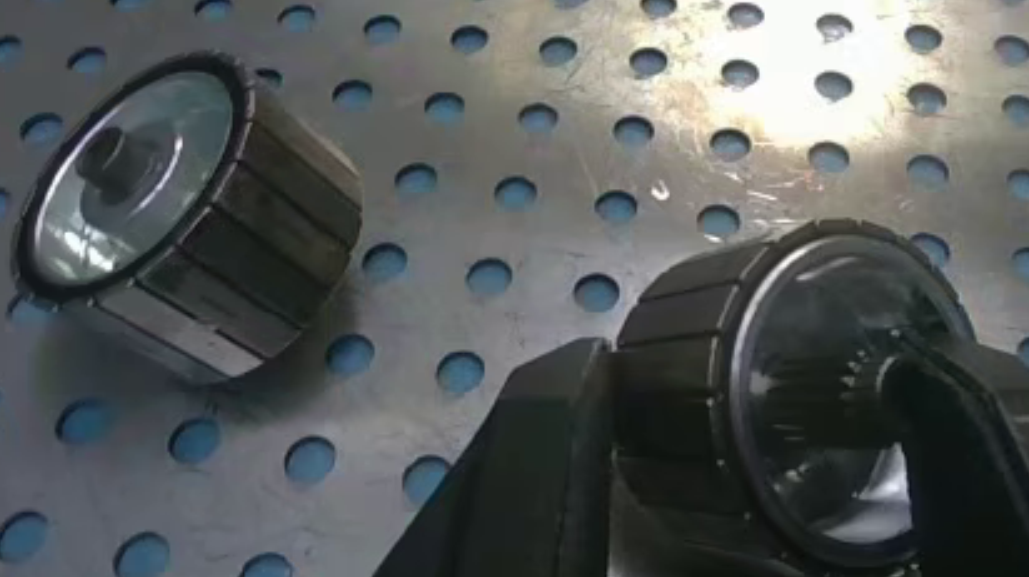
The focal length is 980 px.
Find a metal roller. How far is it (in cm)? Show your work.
Position in the image: (191, 221)
Edge pixels: (103, 330), (288, 114)
Span in pixels = √((288 - 103)² + (330 - 114)²) = 284 px
Real span ≈ 3.2 cm
Depth = focal length · real span / span in pixels = 980 · 3.2 / 284 = 11.0 cm
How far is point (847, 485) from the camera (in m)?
0.108
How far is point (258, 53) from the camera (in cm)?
16.0
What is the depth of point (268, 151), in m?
0.111
